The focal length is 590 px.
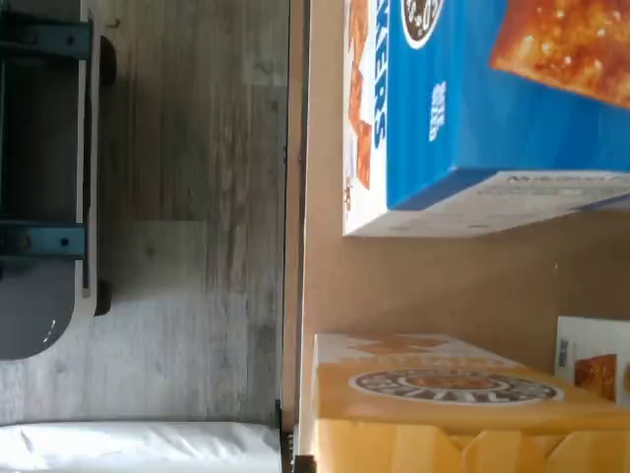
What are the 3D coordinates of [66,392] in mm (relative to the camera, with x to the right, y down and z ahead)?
(-429, 242, 998)

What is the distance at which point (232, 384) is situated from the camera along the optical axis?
40.26 inches

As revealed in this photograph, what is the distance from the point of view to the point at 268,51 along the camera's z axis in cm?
106.8

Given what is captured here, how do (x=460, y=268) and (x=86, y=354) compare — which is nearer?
(x=460, y=268)

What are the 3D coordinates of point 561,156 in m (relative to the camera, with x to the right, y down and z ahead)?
(0.049, -0.019, 0.124)

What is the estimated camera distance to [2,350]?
27.00 inches

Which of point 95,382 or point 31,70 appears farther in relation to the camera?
point 95,382

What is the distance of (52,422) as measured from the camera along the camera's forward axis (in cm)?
99.0

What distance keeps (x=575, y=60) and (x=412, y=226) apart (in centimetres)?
14.3

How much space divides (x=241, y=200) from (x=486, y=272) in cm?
75.3

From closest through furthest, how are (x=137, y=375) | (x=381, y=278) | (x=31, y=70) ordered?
(x=381, y=278) < (x=31, y=70) < (x=137, y=375)

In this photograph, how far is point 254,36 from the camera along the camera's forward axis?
106.7 cm

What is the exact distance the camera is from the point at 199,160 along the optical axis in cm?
104.5

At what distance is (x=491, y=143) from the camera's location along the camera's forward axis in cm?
12.5

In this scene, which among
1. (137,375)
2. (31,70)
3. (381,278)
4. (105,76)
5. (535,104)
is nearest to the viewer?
(535,104)

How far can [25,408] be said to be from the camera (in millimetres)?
991

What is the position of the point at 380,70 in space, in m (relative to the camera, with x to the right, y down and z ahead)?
(0.021, -0.065, 0.219)

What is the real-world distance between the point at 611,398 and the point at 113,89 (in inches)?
38.38

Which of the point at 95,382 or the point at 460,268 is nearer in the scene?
the point at 460,268

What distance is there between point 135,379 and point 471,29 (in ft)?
3.239

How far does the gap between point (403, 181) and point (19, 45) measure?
2.078ft

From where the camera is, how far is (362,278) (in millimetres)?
332

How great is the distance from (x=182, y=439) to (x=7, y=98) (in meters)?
0.561
